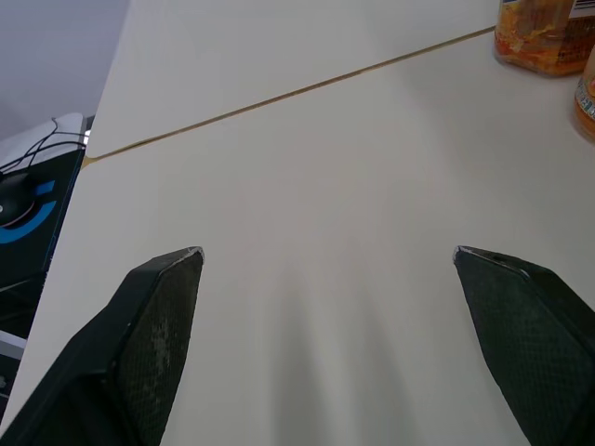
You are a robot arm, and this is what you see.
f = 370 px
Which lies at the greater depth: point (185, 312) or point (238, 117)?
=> point (238, 117)
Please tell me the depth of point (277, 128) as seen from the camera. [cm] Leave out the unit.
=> 23.9
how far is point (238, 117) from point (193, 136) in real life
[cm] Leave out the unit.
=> 3.4
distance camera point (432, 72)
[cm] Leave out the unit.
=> 23.1
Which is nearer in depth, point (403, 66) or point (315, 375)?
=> point (315, 375)
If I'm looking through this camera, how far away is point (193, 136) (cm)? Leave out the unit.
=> 25.9
